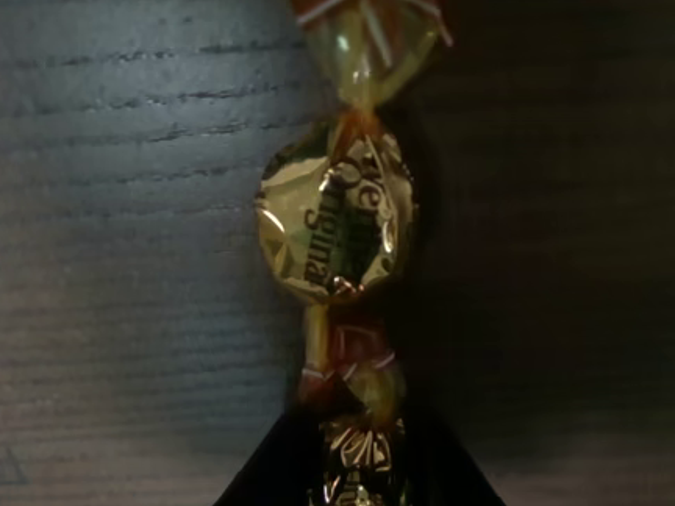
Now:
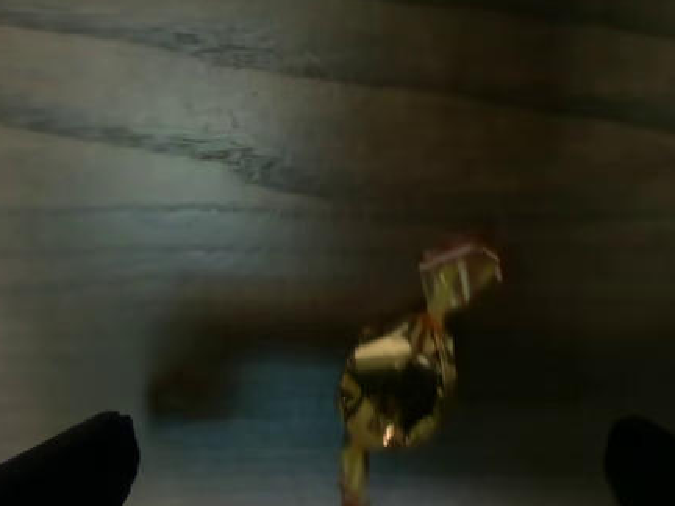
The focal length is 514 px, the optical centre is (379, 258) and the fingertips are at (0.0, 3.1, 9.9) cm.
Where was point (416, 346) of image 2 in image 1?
[336, 154]
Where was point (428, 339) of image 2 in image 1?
[356, 142]
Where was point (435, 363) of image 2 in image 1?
[370, 171]
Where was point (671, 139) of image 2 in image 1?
out of view
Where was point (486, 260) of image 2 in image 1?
[422, 16]
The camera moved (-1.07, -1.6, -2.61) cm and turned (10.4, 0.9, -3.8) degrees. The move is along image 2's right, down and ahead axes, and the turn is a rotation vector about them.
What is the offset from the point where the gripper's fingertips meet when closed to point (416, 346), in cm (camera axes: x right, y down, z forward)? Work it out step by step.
Same point in image 1: (336, 154)
Lens distortion: small
Without the rotation = (336, 154) rotated by (-10.4, -0.9, 3.8) degrees = (333, 246)
Parallax in y = 246 - 346 = -100 px
Pixels from centre = 246 - 258 = -12 px
Depth = (focal length · move down - pixels from centre · move ahead) / parallax = (514 · (-1.6) - (-12) · (-2.61)) / (-100) = (-822.4 - 31.32) / (-100) = -853.72 / (-100) = 8.5 cm
Right of the camera = (x - centre x) · depth / focal length = (416 - 379) · 8.5 / 514 = 0.6 cm
Down from the camera = (y - centre y) · depth / focal length = (346 - 258) · 8.5 / 514 = 1.5 cm
From the fingertips = (right, down, depth) - fingertips = (0.6, 1.5, 8.5) - (0.0, 3.1, 9.9) = (0.6, -1.6, -1.4) cm
Is that point where the fingertips would close? no
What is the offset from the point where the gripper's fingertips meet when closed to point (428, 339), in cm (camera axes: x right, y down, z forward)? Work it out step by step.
Same point in image 1: (356, 142)
Lens distortion: small
Without the rotation = (356, 142) rotated by (-10.4, -0.9, 3.8) degrees = (353, 236)
Parallax in y = 236 - 339 = -103 px
Pixels from centre = 236 - 258 = -22 px
Depth = (focal length · move down - pixels from centre · move ahead) / parallax = (514 · (-1.6) - (-22) · (-2.61)) / (-103) = (-822.4 - 57.42) / (-103) = -879.82 / (-103) = 8.5 cm
Right of the camera = (x - centre x) · depth / focal length = (428 - 379) · 8.5 / 514 = 0.8 cm
Down from the camera = (y - centre y) · depth / focal length = (339 - 258) · 8.5 / 514 = 1.3 cm
From the fingertips = (right, down, depth) - fingertips = (0.8, 1.3, 8.5) - (0.0, 3.1, 9.9) = (0.8, -1.8, -1.4) cm
Is that point where the fingertips would close? no
